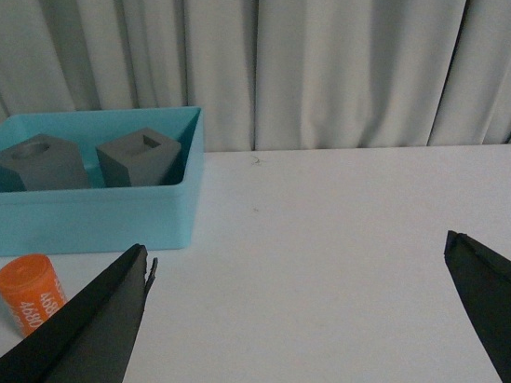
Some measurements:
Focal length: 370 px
Query: sideways and vertical correction to aim the gripper at the orange cylinder near 29,285? A rough figure will do. Answer in a sentence.
Result: The gripper is lined up with the orange cylinder near 29,285 once it moves 8 in left and 7 in down.
Query: Is the orange cylinder near 29,285 still farther away than 10 in along the line the tool tip is pointing? Return a boolean.
Result: False
